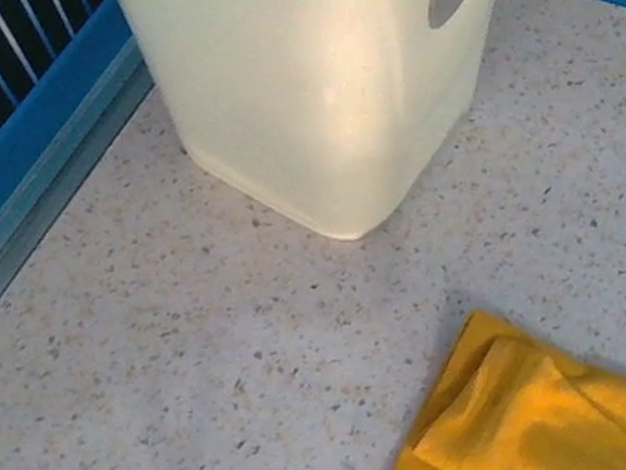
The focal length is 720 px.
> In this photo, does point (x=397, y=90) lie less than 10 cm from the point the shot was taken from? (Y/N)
N
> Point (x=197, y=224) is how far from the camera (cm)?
Somewhere near 34.3 cm.
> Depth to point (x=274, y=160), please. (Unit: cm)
About 30.0 cm from the camera.
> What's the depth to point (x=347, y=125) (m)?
Maybe 0.258 m.
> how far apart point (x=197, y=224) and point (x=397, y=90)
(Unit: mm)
I'd say 129 mm.
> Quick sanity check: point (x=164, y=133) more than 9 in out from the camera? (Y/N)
Y
